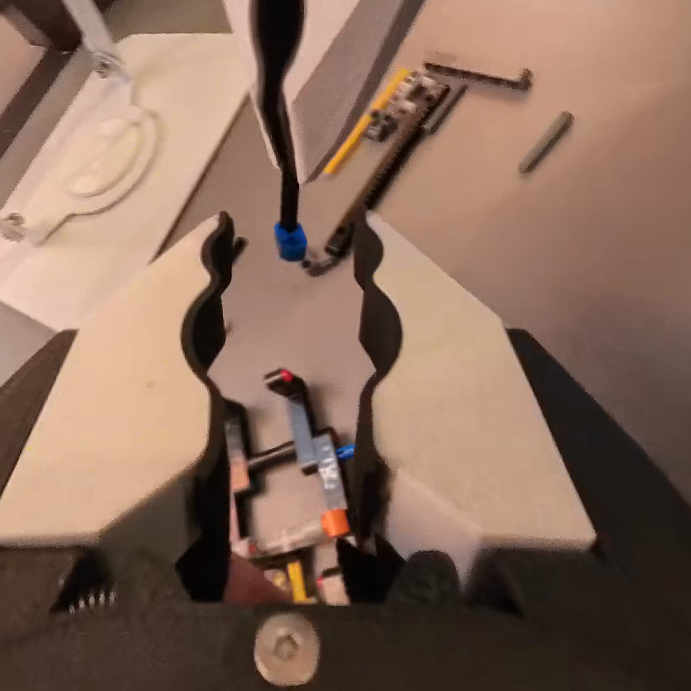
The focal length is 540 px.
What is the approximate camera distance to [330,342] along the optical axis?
244mm

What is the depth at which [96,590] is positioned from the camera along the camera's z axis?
0.066 m

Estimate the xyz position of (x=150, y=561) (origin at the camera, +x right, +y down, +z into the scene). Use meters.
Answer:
(-0.022, 0.023, 0.061)

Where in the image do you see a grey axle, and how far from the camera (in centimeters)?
[546,143], 23.1 centimeters

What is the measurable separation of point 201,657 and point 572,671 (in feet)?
0.108

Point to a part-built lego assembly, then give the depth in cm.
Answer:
[314,460], 21.8 cm

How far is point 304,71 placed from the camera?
10.4cm

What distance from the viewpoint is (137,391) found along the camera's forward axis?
8.0 centimetres

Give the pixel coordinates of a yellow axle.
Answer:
[359,129]

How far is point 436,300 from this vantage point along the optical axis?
10.2cm

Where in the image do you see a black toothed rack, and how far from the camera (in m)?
(373, 181), 0.253 m

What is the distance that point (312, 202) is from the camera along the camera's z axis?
273 mm

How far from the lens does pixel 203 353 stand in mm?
103

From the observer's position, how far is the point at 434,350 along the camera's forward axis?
9.1 centimetres

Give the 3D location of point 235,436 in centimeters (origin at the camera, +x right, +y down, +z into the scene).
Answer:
(-4.9, 3.8, 23.5)
